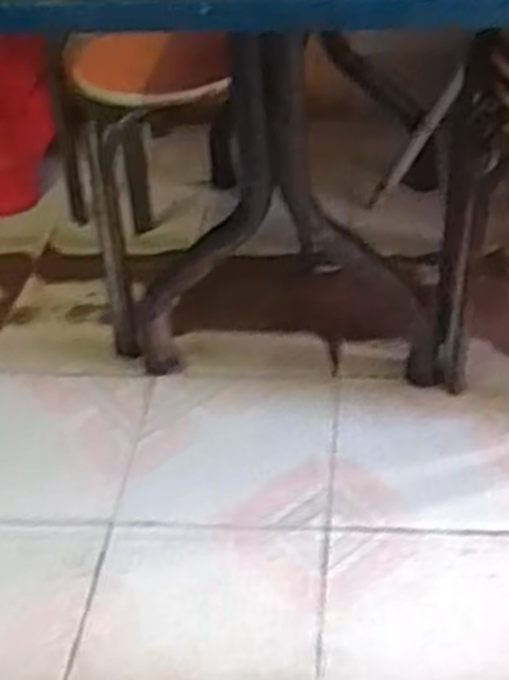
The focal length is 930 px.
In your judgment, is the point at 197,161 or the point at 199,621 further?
the point at 197,161

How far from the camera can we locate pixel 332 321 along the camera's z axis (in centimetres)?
157.3

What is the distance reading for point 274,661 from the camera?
115.5cm

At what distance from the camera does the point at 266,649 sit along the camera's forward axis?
1.167 metres

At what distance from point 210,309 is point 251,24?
30.56 inches

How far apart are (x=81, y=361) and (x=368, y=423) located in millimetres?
501

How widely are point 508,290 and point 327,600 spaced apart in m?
0.650

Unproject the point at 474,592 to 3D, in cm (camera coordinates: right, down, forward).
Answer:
(28.0, 32.0, 118.8)

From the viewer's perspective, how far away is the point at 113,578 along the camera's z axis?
1279mm

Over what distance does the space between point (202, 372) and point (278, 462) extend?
239 millimetres

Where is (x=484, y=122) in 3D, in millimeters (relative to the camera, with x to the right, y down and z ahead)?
(311, -294, 1220)

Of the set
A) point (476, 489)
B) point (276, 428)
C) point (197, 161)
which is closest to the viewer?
point (476, 489)

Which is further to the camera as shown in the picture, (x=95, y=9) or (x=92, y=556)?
(x=92, y=556)

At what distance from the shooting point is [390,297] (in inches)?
60.08

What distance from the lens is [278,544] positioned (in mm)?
1281

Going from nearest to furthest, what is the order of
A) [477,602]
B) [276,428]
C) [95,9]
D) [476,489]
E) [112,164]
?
[95,9]
[477,602]
[476,489]
[276,428]
[112,164]

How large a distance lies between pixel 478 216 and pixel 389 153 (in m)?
0.563

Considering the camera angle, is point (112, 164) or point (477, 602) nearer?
point (477, 602)

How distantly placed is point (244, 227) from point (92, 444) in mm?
416

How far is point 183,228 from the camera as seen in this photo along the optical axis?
185.9 cm

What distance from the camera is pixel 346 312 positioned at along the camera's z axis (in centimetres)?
156.4

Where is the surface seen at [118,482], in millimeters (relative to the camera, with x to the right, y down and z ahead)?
(-197, 206, 1402)

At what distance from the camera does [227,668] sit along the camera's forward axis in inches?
45.48
